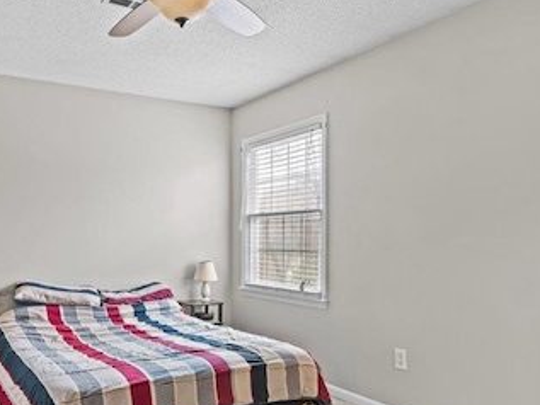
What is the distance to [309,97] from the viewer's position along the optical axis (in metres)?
4.47

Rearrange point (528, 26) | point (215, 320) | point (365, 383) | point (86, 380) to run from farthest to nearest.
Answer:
point (215, 320)
point (365, 383)
point (528, 26)
point (86, 380)

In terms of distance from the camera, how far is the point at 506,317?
307cm

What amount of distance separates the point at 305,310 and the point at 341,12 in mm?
2255

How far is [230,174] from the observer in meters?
5.33

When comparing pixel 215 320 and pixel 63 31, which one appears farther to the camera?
pixel 215 320

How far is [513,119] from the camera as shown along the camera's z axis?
123 inches

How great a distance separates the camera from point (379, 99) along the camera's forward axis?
3.89m

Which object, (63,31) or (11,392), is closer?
(11,392)

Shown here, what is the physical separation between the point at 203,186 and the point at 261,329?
1499mm

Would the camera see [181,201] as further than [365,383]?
Yes

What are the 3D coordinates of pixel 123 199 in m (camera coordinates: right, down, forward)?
(-1.35, -0.02, 4.63)

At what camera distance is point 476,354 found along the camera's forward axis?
3.20 metres

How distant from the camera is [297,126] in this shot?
453 cm

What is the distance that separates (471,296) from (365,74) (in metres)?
1.72

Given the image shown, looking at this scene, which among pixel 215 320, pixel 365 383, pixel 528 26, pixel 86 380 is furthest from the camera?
pixel 215 320

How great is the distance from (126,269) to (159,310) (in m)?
0.67

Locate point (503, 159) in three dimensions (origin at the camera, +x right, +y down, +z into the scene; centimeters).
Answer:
(124, -22, 315)

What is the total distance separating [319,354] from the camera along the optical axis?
13.7ft

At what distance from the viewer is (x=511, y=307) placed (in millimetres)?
3056

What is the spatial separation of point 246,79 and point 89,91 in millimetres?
1387

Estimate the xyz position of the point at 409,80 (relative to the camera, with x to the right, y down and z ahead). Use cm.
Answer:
(87, -78, 369)

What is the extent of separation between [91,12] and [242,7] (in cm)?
115
